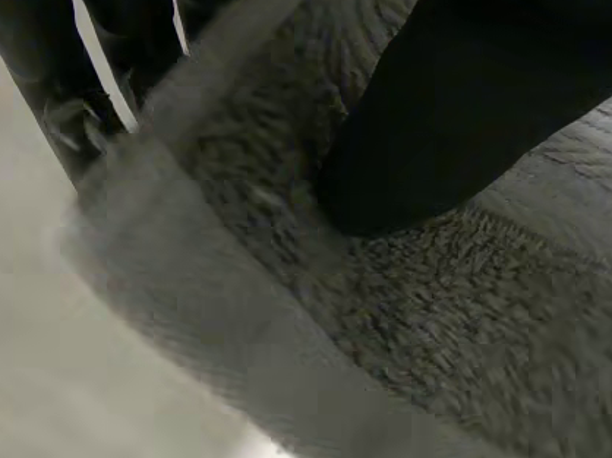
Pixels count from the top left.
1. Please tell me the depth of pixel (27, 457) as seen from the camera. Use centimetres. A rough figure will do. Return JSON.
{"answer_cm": 54}
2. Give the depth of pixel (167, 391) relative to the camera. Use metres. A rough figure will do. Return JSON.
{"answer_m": 0.58}
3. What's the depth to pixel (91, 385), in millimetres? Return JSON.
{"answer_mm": 554}
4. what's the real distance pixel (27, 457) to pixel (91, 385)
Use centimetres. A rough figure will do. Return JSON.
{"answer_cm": 9}
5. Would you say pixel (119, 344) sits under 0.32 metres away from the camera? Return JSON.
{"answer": false}
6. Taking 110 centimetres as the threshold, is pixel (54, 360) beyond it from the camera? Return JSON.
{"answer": false}
